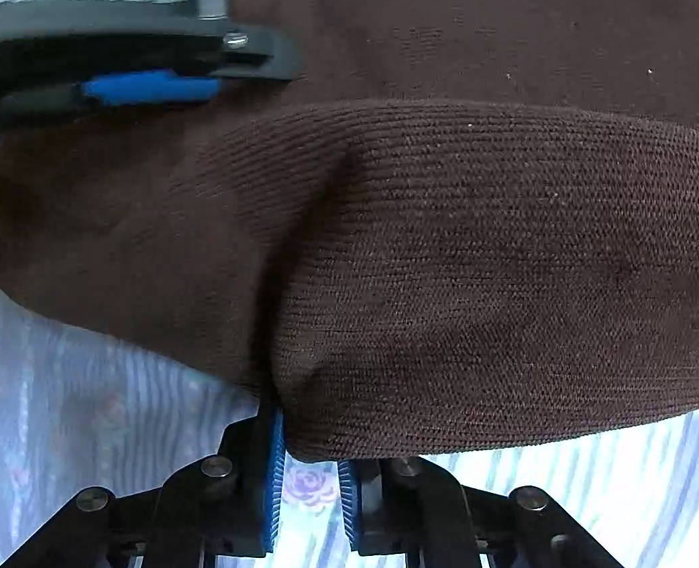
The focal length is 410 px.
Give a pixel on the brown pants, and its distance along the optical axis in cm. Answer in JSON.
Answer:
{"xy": [538, 229], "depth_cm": 7.0}

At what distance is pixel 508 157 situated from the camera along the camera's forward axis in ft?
0.219

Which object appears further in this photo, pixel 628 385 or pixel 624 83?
pixel 624 83

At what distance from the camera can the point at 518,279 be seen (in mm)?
76

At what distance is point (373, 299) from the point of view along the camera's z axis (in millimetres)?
86

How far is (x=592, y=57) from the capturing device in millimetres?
108

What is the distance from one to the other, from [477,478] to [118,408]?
0.498ft

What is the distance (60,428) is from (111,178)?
14.2 cm

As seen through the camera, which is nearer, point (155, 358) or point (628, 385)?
point (628, 385)

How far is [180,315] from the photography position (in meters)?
0.122

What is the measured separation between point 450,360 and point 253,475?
0.047 metres

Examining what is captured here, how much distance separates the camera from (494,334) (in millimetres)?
79

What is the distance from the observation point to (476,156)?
69 millimetres

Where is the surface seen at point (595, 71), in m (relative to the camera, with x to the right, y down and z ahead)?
(0.085, -0.070, 0.108)

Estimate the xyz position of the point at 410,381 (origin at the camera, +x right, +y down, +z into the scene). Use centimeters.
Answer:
(1.3, 2.0, 8.4)

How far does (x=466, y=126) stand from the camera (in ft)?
0.225

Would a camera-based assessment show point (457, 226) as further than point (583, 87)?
No

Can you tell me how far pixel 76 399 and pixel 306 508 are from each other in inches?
5.26
